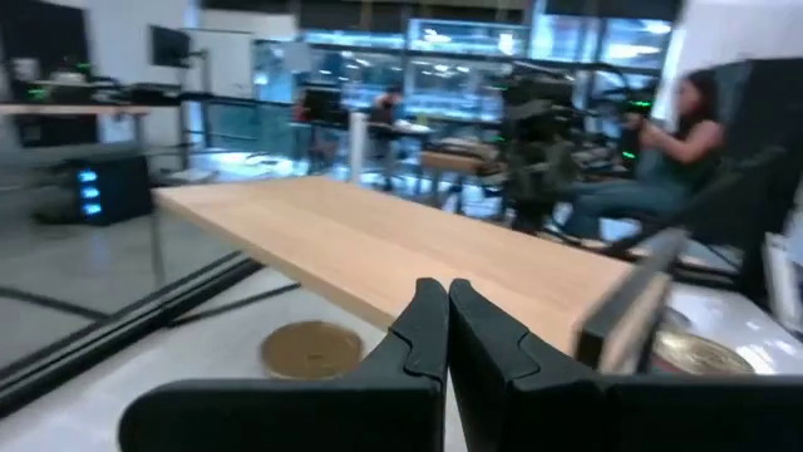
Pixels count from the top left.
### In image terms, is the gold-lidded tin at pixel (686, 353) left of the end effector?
no

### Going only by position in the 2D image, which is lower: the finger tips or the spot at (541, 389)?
the spot at (541, 389)

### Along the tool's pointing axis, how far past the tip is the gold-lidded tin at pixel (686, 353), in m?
0.225 m

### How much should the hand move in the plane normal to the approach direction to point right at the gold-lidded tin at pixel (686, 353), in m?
right by 0.257 m, down by 0.186 m

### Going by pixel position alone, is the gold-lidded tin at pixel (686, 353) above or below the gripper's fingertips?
below

